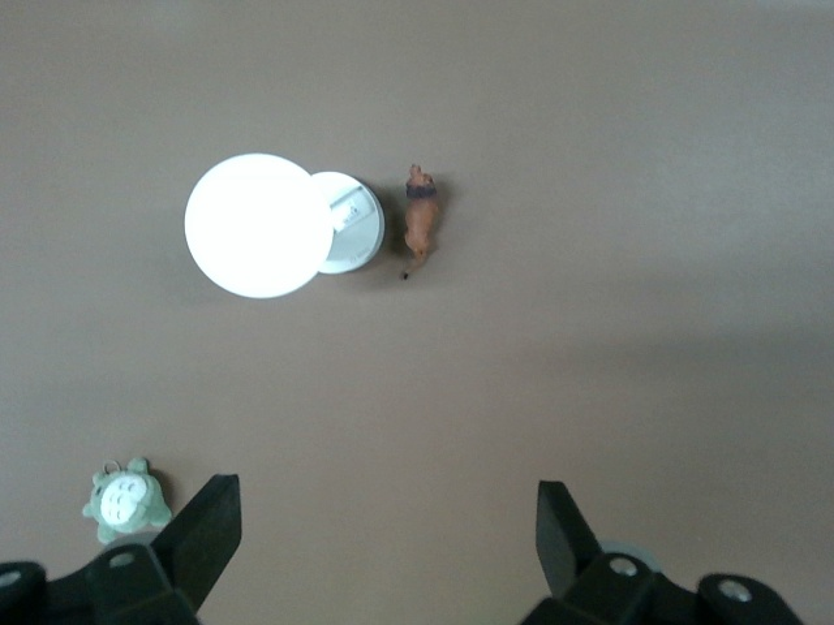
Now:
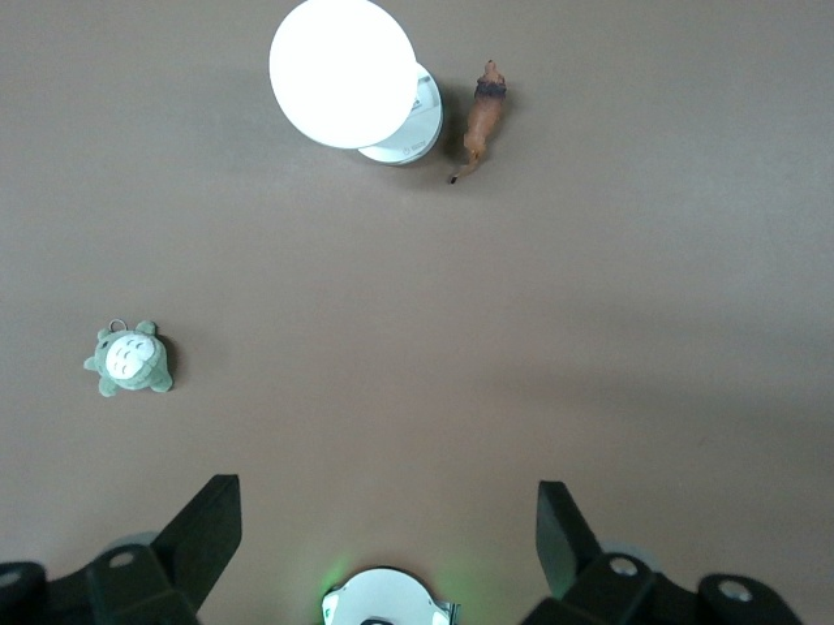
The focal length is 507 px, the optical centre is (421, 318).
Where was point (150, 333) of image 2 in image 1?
[142, 471]
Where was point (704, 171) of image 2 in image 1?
[651, 223]
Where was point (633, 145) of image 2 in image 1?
[575, 210]
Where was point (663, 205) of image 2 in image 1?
[618, 262]
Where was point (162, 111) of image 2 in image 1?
[120, 258]
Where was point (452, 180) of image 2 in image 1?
[404, 276]
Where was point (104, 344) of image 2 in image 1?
[99, 490]
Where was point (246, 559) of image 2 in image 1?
out of view
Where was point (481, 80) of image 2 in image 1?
[409, 183]
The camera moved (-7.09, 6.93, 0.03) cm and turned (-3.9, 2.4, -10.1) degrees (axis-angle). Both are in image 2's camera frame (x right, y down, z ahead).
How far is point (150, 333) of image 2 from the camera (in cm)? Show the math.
Match in image 1: (142, 471)
Lens distortion: small
With the camera's turn undone = (142, 471) rotated by (3.9, -2.4, 10.1) degrees = (98, 384)
Disparity in x = 98 − 150 = -52 px
Pixels from centre = 98 − 421 = -323 px
Depth = (focal length × move right − pixels from centre × move ahead) / disparity = (507 × (-7.09) − (-323) × 0.03) / (-52) = (-3594.63 − (-9.69)) / (-52) = -3584.94 / (-52) = 68.9 cm
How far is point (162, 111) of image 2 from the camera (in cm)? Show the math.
Match in image 1: (120, 258)
Lens distortion: small
With the camera's turn undone = (120, 258) rotated by (3.9, -2.4, 10.1) degrees = (105, 165)
Disparity in x = 105 − 162 = -57 px
Pixels from centre = 105 − 421 = -316 px
Depth = (focal length × move right − pixels from centre × move ahead) / disparity = (507 × (-7.09) − (-316) × 0.03) / (-57) = (-3594.63 − (-9.48)) / (-57) = -3585.15 / (-57) = 62.9 cm
